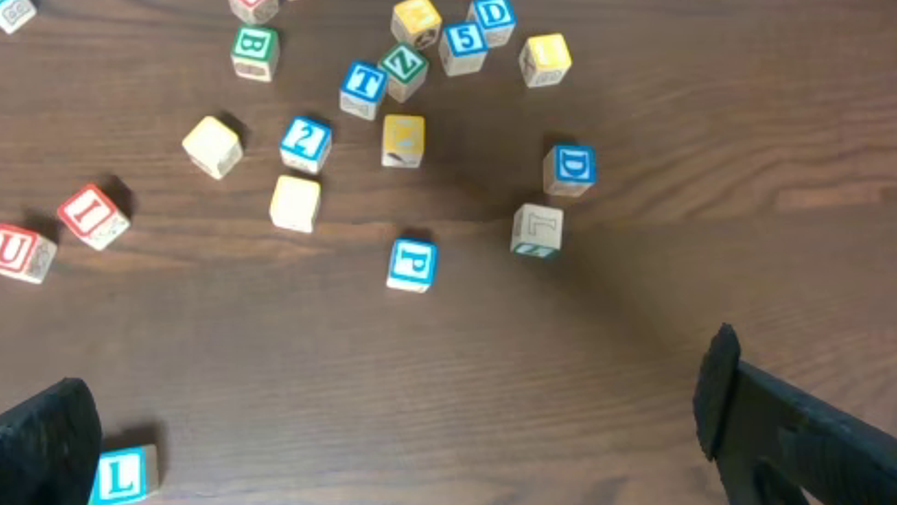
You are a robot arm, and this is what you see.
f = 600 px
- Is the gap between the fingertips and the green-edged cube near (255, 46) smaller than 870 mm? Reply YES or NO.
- YES
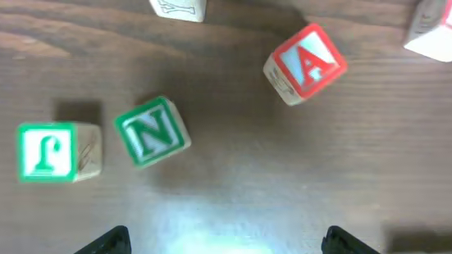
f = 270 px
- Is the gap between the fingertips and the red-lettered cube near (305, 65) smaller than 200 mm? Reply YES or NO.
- YES
